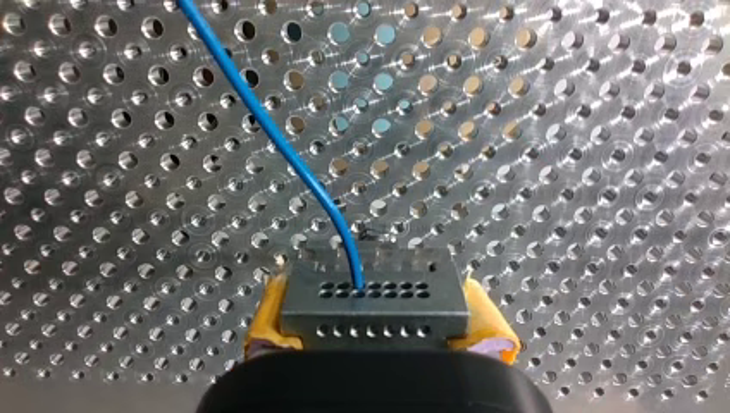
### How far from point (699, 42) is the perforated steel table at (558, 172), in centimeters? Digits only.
7.9

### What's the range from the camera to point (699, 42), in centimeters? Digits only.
22.3

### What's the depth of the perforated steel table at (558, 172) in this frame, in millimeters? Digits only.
248

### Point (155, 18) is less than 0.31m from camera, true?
Yes.

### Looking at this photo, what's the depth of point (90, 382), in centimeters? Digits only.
30.6

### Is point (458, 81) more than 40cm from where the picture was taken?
No.

